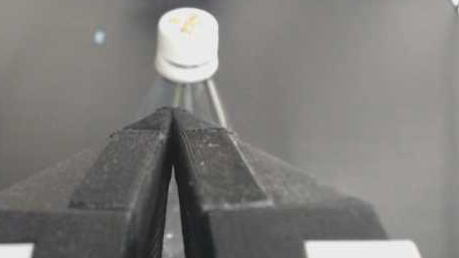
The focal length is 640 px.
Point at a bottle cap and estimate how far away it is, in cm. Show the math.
Position in the image: (188, 29)
Edge pixels: (186, 83), (188, 8)
Apparent size = √((188 − 186)² + (83 − 8)²) = 75 px
Actual size ≈ 3.6 cm
Depth = focal length × actual size ÷ apparent size = 640 × 3.6 ÷ 75 = 30.7 cm
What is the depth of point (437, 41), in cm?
67.0
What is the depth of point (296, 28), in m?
0.682
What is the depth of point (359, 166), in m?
0.505
